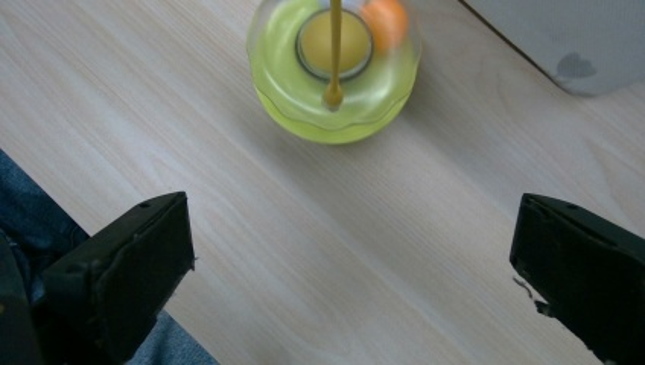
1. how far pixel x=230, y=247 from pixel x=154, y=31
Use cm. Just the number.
15.2
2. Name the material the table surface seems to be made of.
Wood or wood-look laminate
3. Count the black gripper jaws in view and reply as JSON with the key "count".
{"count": 2}
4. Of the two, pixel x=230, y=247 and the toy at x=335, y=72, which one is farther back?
pixel x=230, y=247
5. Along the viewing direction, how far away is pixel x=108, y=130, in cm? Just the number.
21.6
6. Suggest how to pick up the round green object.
Grip its sides gently, avoiding the stick
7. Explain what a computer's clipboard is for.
It temporarily holds copied or cut data so that it can be pasted elsewhere.
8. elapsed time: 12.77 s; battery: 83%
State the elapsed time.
12.77 s
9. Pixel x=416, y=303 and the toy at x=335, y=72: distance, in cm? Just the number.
14.4
